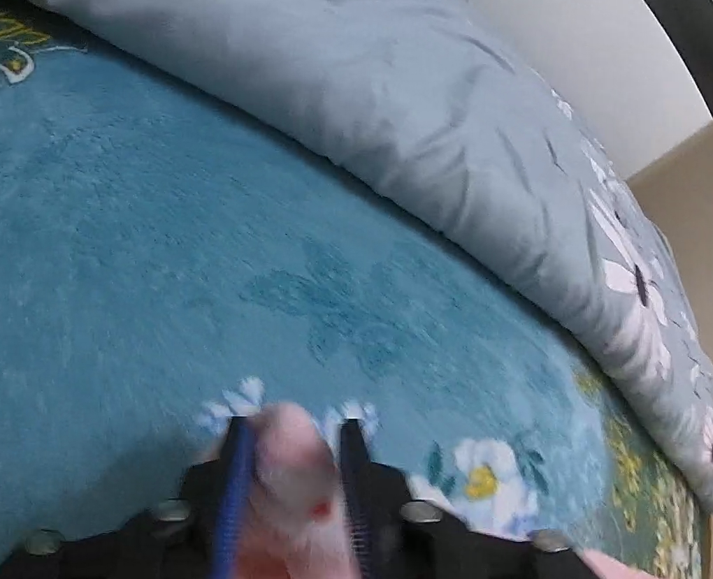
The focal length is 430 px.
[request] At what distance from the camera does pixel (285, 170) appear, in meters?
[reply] It's about 0.252 meters away.
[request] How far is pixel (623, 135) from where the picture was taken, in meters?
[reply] That's 1.388 meters.
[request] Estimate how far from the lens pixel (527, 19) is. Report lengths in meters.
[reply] Close to 1.160 meters.
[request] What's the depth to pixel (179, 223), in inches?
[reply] Pixel (179, 223) sits about 7.5 inches away.
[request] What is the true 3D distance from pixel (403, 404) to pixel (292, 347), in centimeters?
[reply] Best guess: 7.2 centimeters.
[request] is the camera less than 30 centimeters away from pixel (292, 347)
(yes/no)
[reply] yes
